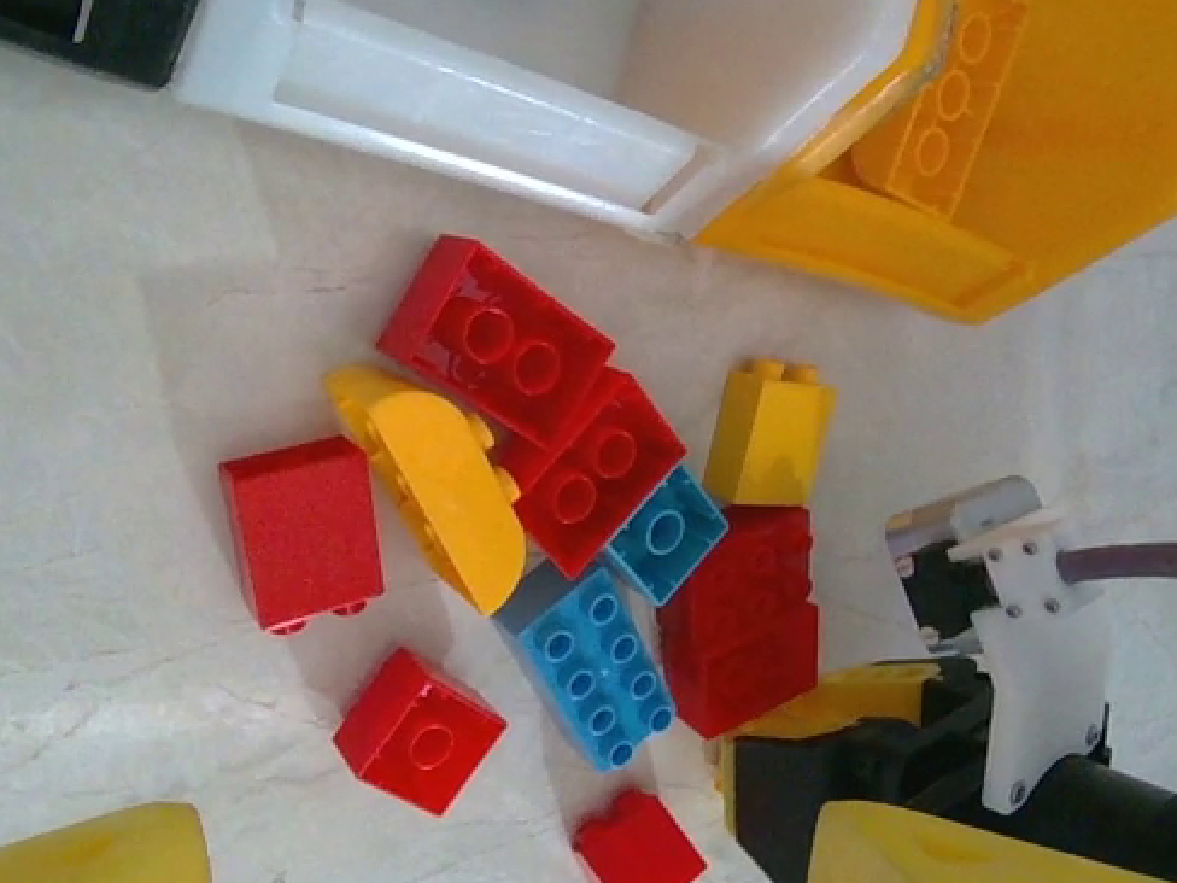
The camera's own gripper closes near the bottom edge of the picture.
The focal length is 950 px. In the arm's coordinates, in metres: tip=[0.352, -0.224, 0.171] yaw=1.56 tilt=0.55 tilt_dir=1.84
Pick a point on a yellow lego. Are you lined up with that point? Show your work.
Yellow lego: pixel (423, 442)
Going straight down, the gripper lands at: (169, 477)
Error right in the image ≈ 0.049 m
Error up in the image ≈ 0.009 m
Image right, in the arm's axes = (cos(yaw), sin(yaw)) = (cos(1.56), sin(1.56)) = (0.011, 1.000)
Image up, in the arm's axes = (-sin(yaw), cos(yaw)) = (-1.000, 0.011)
Move = error right × image right + error up × image up = 0.049 × (0.011, 1.000) + 0.009 × (-1.000, 0.011) = (-0.008, 0.049) m
New position = tip + move = (0.352, -0.224) + (-0.008, 0.049) = (0.344, -0.175) m
Distance to move = √((-0.008)² + 0.049²) = 0.050 m
Lined up (within 0.02 m)? 0.050 ≥ 0.02, so no
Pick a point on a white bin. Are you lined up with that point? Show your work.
White bin: pixel (604, 126)
Going straight down, the gripper lands at: (169, 477)
Error right in the image ≈ 0.085 m
Error up in the image ≈ 0.074 m
Image right, in the arm's axes = (cos(yaw), sin(yaw)) = (cos(1.56), sin(1.56)) = (0.011, 1.000)
Image up, in the arm's axes = (-sin(yaw), cos(yaw)) = (-1.000, 0.011)
Move = error right × image right + error up × image up = 0.085 × (0.011, 1.000) + 0.074 × (-1.000, 0.011) = (-0.073, 0.086) m
New position = tip + move = (0.352, -0.224) + (-0.073, 0.086) = (0.279, -0.138) m
Distance to move = √((-0.073)² + 0.086²) = 0.113 m
Lined up (within 0.02 m)? 0.113 ≥ 0.02, so no
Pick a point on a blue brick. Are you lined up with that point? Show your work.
Blue brick: pixel (577, 640)
Going straight down, the gripper lands at: (169, 477)
Error right in the image ≈ 0.101 m
Error up in the image ≈ -0.059 m
Image right, in the arm's axes = (cos(yaw), sin(yaw)) = (cos(1.56), sin(1.56)) = (0.011, 1.000)
Image up, in the arm's axes = (-sin(yaw), cos(yaw)) = (-1.000, 0.011)
Move = error right × image right + error up × image up = 0.101 × (0.011, 1.000) + (-0.059) × (-1.000, 0.011) = (0.060, 0.100) m
New position = tip + move = (0.352, -0.224) + (0.060, 0.100) = (0.412, -0.124) m
Distance to move = √(0.060² + 0.100²) = 0.117 m
Lined up (within 0.02 m)? 0.117 ≥ 0.02, so no
